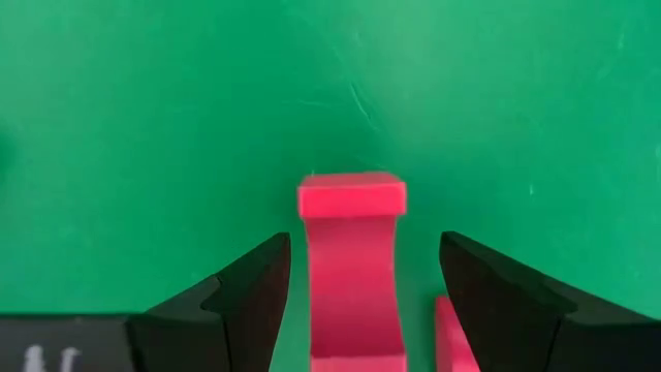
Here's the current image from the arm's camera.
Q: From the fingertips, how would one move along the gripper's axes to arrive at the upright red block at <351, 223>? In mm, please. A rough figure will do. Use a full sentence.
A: The TCP reaches the upright red block at <351, 223> after a tool-frame translation of 6 mm left, 18 mm up and 20 mm back.
